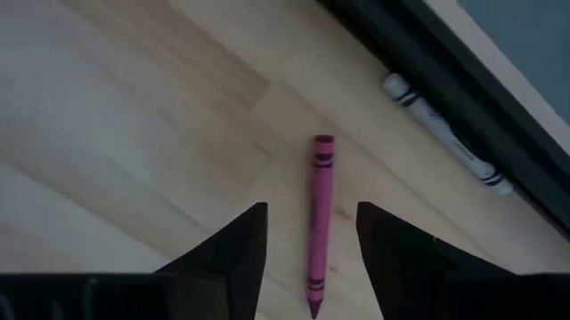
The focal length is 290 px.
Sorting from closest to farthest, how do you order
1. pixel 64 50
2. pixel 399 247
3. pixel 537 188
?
pixel 399 247
pixel 64 50
pixel 537 188

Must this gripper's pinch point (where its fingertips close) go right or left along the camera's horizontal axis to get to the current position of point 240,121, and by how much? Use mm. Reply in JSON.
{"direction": "left", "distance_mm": 31}

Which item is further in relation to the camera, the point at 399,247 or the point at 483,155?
the point at 483,155

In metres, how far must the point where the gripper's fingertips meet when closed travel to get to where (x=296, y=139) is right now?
0.038

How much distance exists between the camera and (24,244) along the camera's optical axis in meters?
0.128

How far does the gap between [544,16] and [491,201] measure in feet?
0.295

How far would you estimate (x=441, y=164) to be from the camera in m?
0.143

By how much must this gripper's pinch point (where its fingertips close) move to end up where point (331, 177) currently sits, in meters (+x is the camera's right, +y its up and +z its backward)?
(0.010, 0.011, -0.026)

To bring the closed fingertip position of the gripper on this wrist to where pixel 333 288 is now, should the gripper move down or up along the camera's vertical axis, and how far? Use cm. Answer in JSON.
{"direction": "down", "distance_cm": 4.7}

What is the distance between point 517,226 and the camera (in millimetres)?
154

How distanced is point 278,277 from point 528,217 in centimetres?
13.7

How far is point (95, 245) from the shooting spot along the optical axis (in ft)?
0.431

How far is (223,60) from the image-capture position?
0.123 meters

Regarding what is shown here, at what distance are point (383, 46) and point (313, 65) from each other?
3.0 centimetres

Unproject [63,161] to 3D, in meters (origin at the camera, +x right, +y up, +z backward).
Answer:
(-0.096, 0.000, -0.123)

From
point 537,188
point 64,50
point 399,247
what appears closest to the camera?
point 399,247

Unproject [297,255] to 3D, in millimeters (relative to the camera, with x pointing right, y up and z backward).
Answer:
(5, -46, -143)

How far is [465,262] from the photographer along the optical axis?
0.202 feet

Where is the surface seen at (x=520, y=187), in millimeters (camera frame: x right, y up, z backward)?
(114, -12, -141)

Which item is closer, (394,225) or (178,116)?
(394,225)

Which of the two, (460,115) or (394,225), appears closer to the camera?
(394,225)

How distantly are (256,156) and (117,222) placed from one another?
0.070 meters

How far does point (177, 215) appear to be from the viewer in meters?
0.133

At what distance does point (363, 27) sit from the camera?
0.389 ft

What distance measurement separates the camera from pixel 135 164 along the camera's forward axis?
0.416ft

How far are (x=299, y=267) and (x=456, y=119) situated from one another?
0.330 feet
